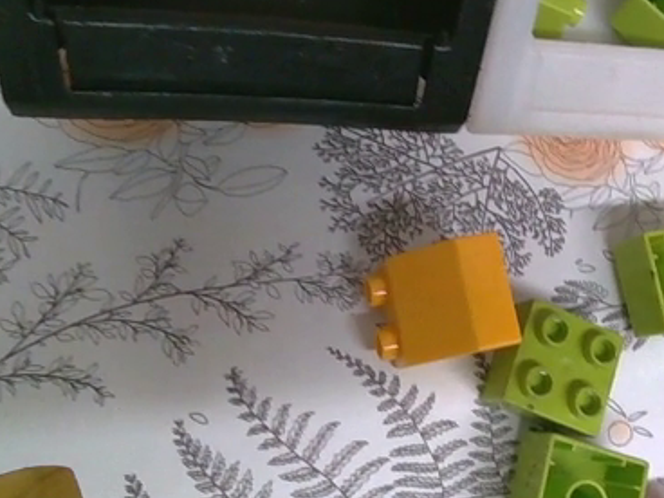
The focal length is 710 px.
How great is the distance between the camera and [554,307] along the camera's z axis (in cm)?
20.1

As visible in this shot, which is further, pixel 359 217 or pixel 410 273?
pixel 359 217

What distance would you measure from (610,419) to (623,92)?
103 mm

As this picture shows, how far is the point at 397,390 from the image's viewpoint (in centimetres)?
21.0

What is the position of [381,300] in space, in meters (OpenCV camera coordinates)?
(0.015, 0.015, 0.204)

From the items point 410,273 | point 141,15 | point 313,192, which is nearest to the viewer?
point 141,15

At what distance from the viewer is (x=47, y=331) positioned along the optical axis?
20.0 cm

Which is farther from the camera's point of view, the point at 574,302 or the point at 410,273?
the point at 574,302

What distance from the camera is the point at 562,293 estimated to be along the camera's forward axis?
0.223m

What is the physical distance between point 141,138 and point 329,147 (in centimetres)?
5.6

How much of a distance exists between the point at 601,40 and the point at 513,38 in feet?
0.265

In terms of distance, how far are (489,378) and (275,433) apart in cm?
6.5

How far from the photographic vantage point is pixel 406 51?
0.602 feet

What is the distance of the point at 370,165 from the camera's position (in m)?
0.223

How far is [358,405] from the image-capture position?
20.7 cm

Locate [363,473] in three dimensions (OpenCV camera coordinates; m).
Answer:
(0.009, 0.065, 0.203)

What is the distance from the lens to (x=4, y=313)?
19.9cm

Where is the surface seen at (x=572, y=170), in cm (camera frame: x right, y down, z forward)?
(8.3, -2.7, 23.3)

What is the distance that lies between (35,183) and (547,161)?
0.520 ft

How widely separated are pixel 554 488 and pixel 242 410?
9.0cm

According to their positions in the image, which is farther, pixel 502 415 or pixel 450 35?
pixel 502 415

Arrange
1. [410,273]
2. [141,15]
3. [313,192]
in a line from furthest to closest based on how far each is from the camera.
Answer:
1. [313,192]
2. [410,273]
3. [141,15]

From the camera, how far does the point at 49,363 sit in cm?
19.8
